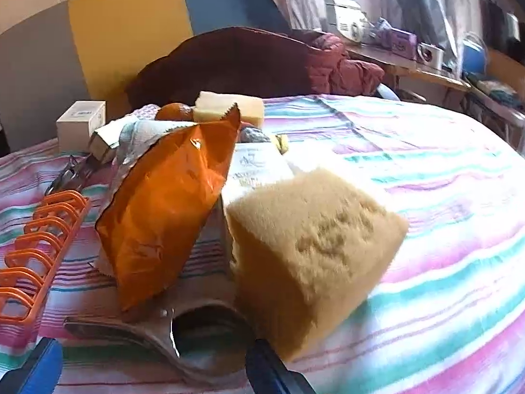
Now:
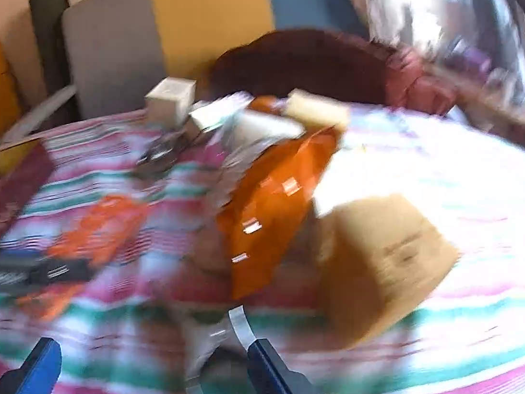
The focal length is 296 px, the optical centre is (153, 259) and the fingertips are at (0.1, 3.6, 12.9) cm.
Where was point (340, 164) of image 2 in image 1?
[256, 157]
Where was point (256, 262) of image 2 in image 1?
[150, 271]
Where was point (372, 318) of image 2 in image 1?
[299, 325]
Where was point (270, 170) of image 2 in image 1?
[156, 166]
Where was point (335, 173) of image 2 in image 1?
[249, 166]
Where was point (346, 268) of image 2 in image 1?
[258, 269]
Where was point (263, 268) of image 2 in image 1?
[159, 278]
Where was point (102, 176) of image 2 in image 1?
[16, 212]
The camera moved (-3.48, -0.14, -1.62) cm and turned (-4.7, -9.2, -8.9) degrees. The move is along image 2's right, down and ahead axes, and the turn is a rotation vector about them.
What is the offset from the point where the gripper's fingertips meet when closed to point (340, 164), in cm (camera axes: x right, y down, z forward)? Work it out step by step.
Match in image 1: (256, 157)
Lens distortion: too large to triangulate
Estimated depth ≈ 19.1 cm
Right of the camera ≈ 14.7 cm
Down from the camera ≈ -7.5 cm
Offset = (right, down, depth) - fingertips = (14.7, -7.5, 19.1) - (0.1, 3.6, 12.9) = (14.6, -11.1, 6.2) cm
Would closing now pinch that exact spot? no
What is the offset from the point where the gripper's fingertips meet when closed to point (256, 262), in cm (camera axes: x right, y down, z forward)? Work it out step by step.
Match in image 1: (150, 271)
Lens distortion: too large to triangulate
Estimated depth ≈ 17.1 cm
Right of the camera ≈ 6.2 cm
Down from the camera ≈ 0.1 cm
Offset = (right, down, depth) - fingertips = (6.2, 0.1, 17.1) - (0.1, 3.6, 12.9) = (6.1, -3.5, 4.2) cm
Would closing now pinch that exact spot? no
